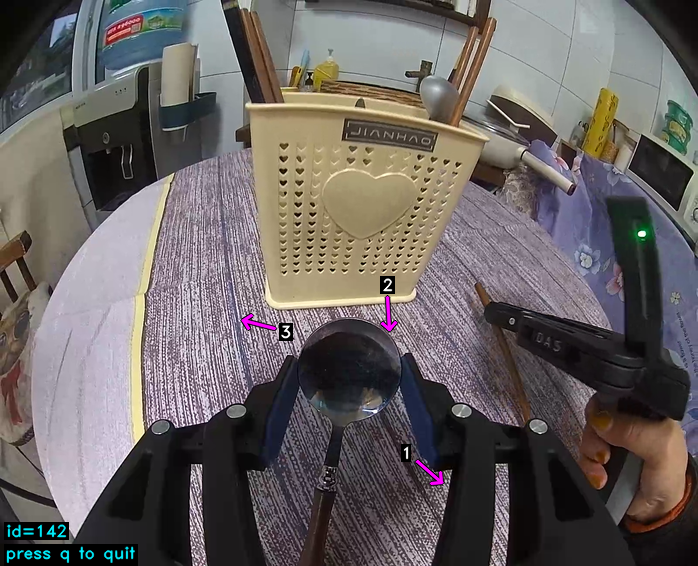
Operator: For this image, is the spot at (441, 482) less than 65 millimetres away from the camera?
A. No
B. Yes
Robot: A.
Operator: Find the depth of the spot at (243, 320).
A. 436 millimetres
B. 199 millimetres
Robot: B.
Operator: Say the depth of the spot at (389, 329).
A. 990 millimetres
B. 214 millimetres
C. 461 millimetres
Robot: B.
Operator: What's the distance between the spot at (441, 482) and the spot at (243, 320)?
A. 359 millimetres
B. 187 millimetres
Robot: B.
